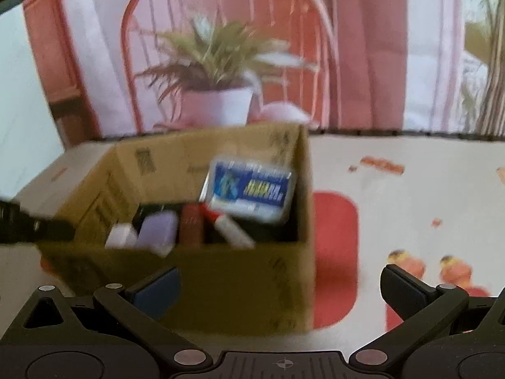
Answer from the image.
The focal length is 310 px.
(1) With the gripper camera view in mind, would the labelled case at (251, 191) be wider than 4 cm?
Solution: Yes.
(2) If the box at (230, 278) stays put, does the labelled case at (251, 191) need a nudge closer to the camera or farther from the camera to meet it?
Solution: closer
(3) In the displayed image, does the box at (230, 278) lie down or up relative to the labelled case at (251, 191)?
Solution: down
